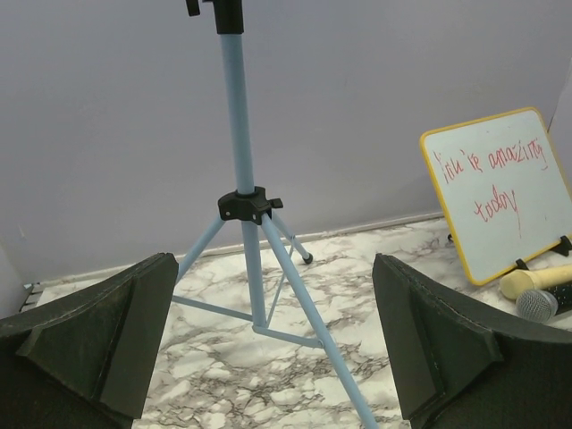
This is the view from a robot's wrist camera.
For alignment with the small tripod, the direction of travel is left.
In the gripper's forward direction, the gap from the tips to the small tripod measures 0.175 m.
